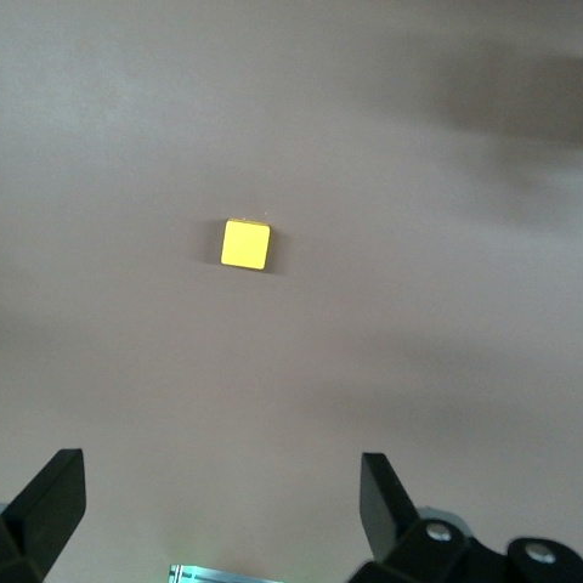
I need the distance from the fingertips to the yellow block seen at (245, 242). [centimetres] Just the number.
40
